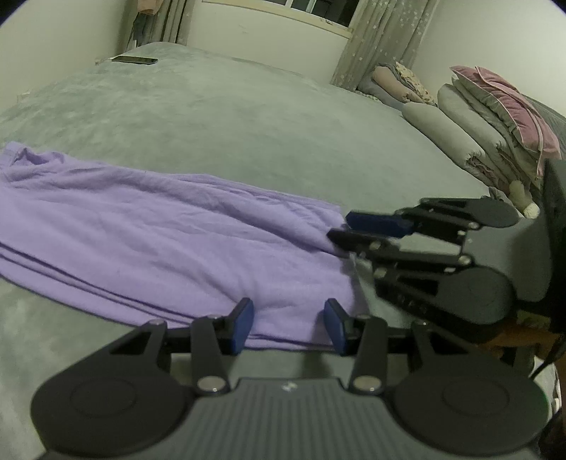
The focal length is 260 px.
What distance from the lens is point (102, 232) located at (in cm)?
15.6

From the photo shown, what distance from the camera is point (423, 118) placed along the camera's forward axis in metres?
1.090

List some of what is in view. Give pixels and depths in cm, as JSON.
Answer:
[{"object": "grey bedspread", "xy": [247, 116], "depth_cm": 42.7}]

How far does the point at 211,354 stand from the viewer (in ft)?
0.246

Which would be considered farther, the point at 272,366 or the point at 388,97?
the point at 388,97

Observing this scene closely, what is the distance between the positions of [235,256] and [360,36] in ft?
8.449

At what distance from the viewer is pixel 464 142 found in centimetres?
86.5

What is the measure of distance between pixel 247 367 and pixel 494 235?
18.9 centimetres

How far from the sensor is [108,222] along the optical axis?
0.160m

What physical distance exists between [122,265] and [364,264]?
0.631 feet

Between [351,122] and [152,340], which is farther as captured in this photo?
[351,122]

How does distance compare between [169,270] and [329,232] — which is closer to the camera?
[169,270]

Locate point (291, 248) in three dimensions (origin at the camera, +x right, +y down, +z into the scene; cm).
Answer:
(0.1, 0.5, 20.7)

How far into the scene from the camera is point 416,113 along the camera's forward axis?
1144 mm

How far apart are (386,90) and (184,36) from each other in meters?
1.784

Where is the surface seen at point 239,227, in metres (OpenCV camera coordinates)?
(-0.039, -0.012, 0.203)

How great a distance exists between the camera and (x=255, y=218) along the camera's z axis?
21.0 centimetres

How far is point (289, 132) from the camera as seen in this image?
0.426 meters
